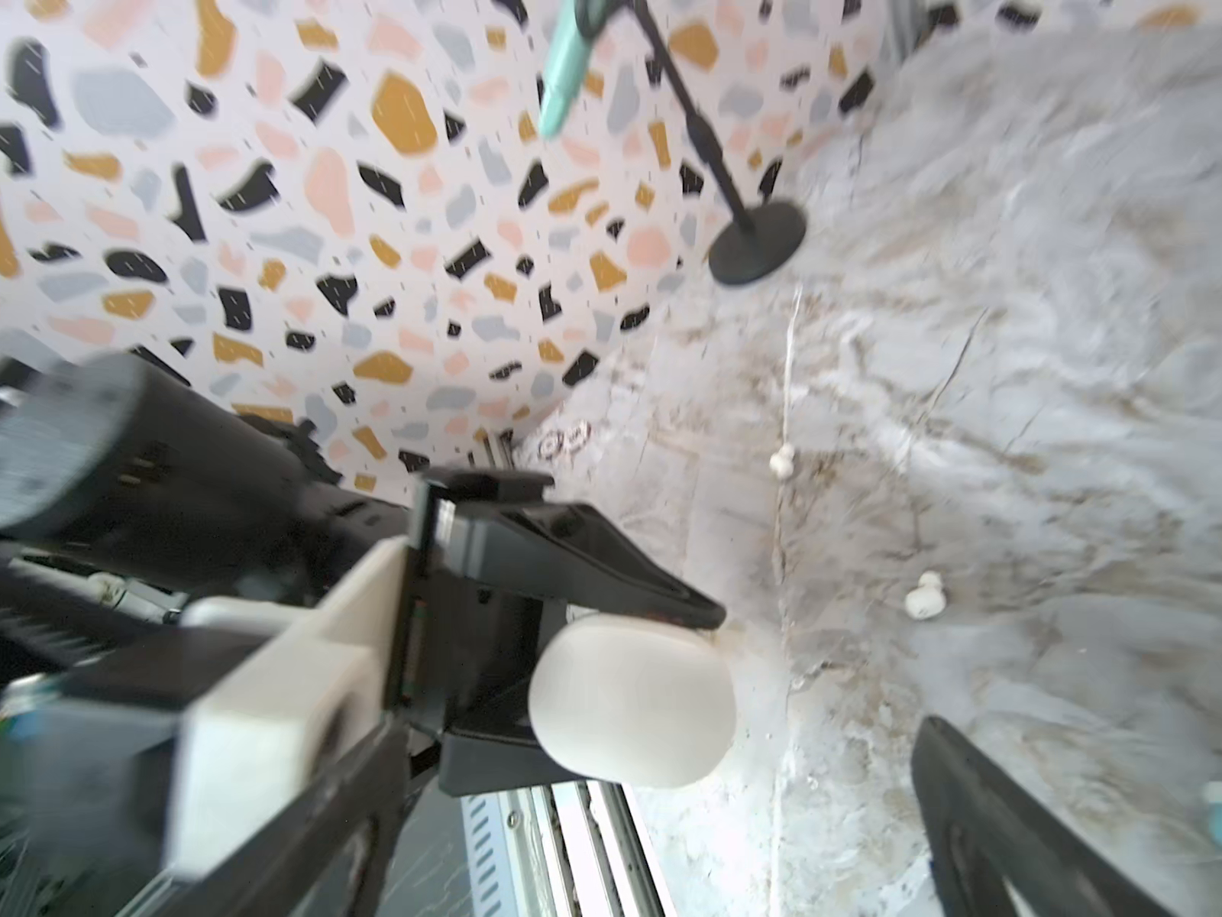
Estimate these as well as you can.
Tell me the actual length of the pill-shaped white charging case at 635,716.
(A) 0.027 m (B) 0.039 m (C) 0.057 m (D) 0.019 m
(C)
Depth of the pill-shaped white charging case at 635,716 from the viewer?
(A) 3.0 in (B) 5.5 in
(B)
